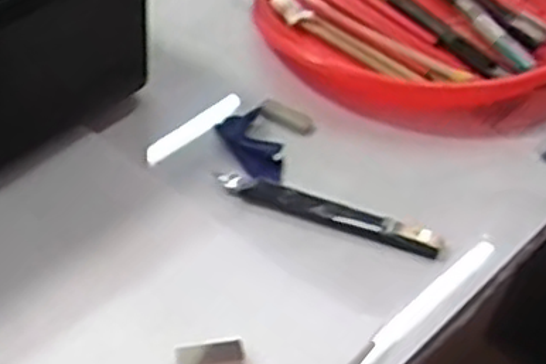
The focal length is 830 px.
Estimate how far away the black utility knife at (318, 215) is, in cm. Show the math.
Opposite edges: (217, 178), (443, 250)
True size across the view ≈ 14.2 cm
Apparent size = √((443 − 217)² + (250 − 178)²) = 237 px
Distance from the camera = focal length × true size / apparent size = 830 × 14.2 / 237 = 49.7 cm
